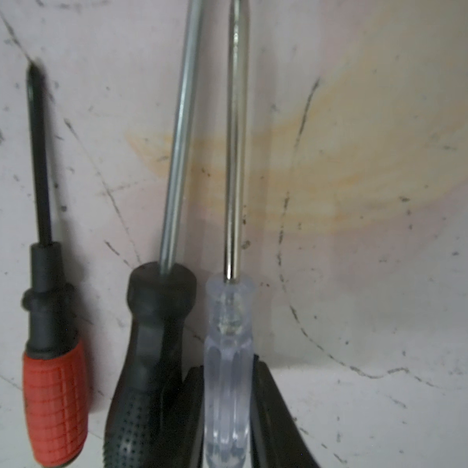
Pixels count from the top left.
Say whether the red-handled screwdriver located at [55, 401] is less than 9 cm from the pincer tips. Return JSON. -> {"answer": true}
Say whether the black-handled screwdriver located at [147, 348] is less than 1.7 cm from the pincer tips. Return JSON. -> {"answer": false}
